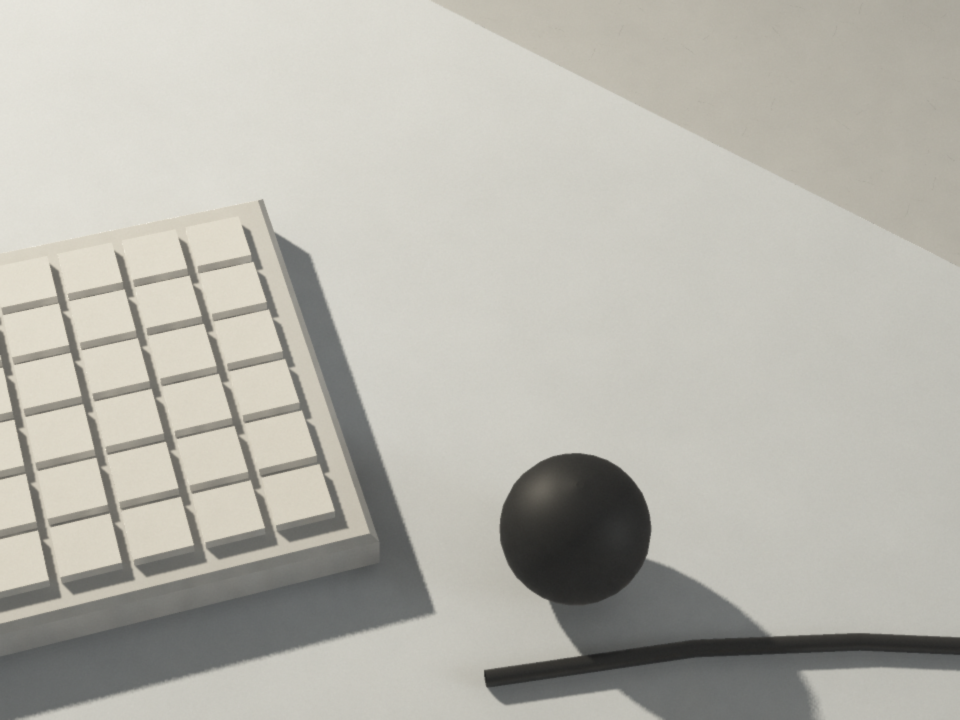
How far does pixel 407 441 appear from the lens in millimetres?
574

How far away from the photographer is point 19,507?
1.759 feet

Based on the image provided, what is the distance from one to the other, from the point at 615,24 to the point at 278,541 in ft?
4.76

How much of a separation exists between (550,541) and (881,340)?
0.472 feet

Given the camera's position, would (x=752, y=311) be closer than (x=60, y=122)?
Yes

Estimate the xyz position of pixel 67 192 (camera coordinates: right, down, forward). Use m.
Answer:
(-0.128, -0.052, 0.632)

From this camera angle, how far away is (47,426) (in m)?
0.55

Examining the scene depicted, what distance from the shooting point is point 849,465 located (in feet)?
1.88

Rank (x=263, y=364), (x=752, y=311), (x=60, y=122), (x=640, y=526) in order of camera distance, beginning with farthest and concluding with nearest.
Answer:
(x=60, y=122), (x=752, y=311), (x=263, y=364), (x=640, y=526)

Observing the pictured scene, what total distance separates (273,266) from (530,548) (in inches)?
5.17

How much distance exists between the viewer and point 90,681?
52.3 cm

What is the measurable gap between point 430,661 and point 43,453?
0.12 metres

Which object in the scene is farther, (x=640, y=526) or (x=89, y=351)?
(x=89, y=351)

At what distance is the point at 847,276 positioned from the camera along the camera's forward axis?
61.8 centimetres

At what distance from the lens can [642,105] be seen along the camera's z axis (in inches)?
73.18

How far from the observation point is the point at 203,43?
676 mm

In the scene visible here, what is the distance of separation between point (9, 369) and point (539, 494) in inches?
6.25

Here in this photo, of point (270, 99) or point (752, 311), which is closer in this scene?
point (752, 311)

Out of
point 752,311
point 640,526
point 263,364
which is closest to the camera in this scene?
point 640,526

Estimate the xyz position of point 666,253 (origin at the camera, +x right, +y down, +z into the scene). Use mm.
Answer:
(57, -33, 622)

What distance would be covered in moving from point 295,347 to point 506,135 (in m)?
0.12

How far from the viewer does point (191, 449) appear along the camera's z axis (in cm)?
54.9

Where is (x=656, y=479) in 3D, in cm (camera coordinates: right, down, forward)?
(4.9, 3.3, 56.8)
